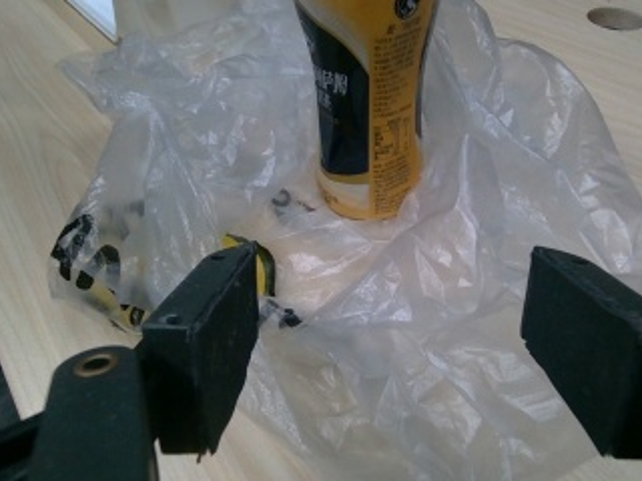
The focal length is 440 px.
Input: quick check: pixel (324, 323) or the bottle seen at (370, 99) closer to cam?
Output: pixel (324, 323)
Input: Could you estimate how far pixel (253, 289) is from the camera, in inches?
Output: 3.9 inches
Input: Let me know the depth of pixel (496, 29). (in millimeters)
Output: 374 millimeters
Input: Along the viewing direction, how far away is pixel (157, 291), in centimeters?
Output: 17.9 centimeters
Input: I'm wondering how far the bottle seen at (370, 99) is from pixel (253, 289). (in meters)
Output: 0.115 meters
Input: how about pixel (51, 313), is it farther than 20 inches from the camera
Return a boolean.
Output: false
